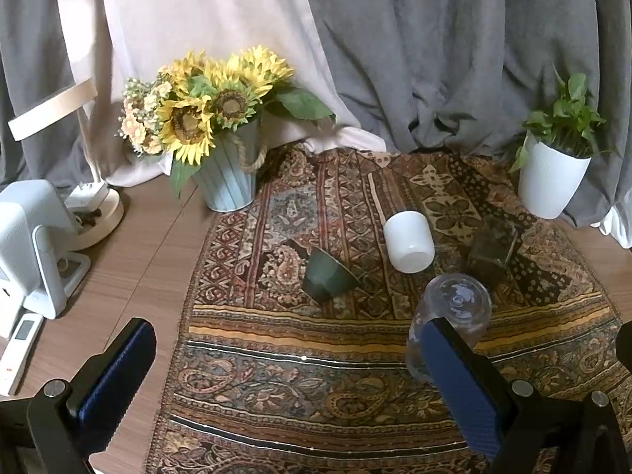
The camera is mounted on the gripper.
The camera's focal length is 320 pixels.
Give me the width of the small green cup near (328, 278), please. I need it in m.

That'd be about 0.056 metres.

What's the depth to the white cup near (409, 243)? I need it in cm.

Depth: 40.0 centimetres.

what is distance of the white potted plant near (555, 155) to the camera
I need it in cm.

38.7 centimetres.

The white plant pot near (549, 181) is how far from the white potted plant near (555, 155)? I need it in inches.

2.3 inches

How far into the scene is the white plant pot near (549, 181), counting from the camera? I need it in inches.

The camera is 16.8 inches from the white plant pot near (549, 181).

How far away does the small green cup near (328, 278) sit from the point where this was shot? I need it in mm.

It's roughly 374 millimetres from the lens.

